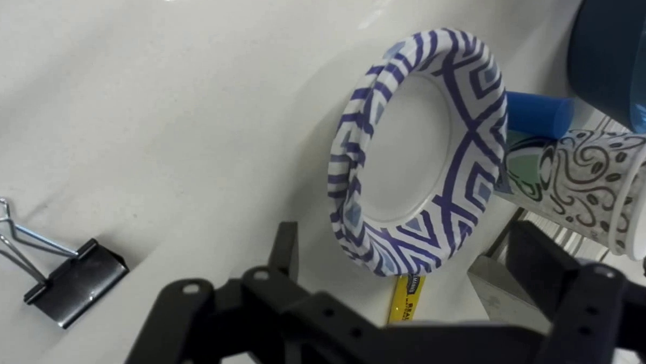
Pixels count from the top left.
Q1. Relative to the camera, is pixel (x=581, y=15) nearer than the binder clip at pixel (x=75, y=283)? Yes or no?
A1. No

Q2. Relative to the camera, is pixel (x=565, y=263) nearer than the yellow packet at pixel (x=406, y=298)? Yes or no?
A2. Yes

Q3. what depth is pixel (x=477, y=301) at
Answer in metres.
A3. 0.439m

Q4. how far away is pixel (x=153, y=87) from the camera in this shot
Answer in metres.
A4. 0.172m

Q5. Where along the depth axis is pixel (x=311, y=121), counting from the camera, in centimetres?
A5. 22.5cm

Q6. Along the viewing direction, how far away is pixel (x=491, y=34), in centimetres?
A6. 30.1cm

